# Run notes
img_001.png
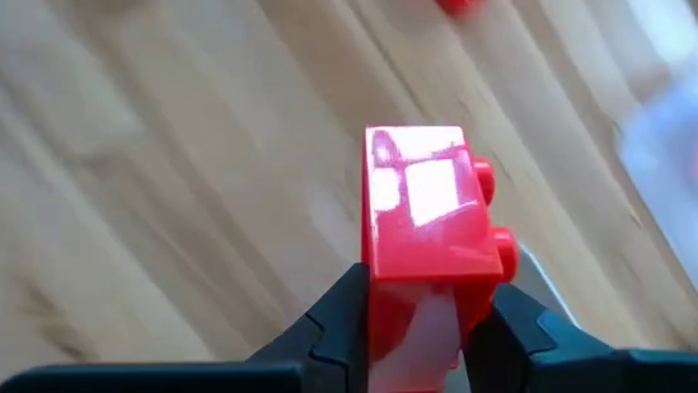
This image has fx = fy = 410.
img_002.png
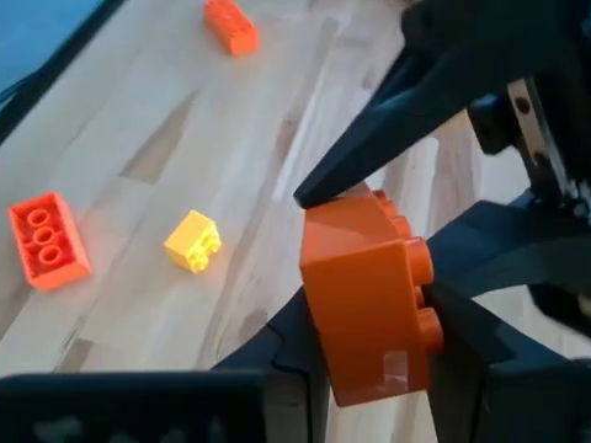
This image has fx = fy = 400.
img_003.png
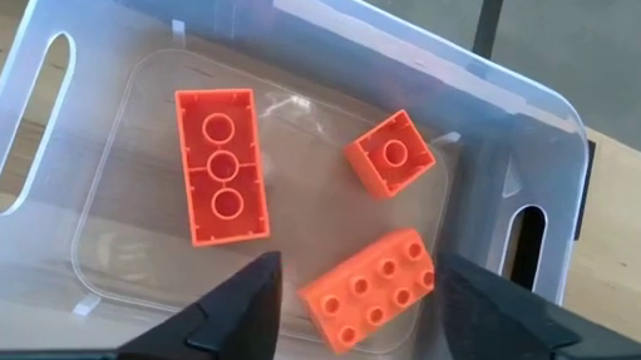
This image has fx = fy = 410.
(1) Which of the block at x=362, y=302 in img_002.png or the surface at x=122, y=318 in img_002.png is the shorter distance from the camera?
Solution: The block at x=362, y=302 in img_002.png
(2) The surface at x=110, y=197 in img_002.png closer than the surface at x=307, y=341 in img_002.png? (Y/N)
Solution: N
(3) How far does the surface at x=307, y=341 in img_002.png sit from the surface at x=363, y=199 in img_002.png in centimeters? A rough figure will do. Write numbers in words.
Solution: Five centimetres
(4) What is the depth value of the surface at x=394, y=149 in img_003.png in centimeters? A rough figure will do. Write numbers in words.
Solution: Twenty centimetres
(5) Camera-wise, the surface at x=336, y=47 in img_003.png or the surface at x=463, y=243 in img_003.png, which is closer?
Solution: The surface at x=336, y=47 in img_003.png
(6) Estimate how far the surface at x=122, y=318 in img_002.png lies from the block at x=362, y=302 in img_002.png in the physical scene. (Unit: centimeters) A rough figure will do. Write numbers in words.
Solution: Twenty-five centimetres
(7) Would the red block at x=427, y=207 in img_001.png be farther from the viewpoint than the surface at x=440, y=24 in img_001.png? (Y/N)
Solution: N
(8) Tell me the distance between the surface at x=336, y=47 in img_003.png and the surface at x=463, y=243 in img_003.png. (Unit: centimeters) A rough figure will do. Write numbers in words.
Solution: Thirteen centimetres
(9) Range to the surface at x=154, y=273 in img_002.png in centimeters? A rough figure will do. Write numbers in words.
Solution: Thirty centimetres
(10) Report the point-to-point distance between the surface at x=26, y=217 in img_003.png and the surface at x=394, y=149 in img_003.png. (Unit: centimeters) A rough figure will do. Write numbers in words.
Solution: Seventeen centimetres
